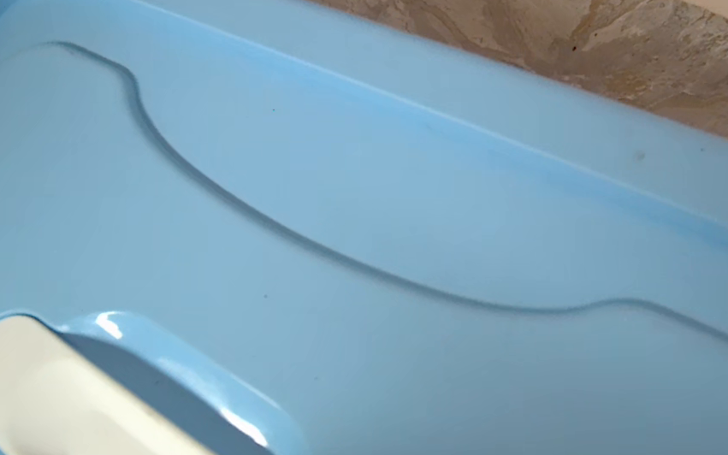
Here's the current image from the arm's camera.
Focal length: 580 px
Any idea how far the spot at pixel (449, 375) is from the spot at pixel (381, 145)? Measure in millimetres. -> Roughly 57 mm.
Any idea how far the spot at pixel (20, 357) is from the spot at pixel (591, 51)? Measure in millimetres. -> Roughly 344 mm.
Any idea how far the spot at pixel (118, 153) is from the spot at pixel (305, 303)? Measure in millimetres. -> Roughly 72 mm.
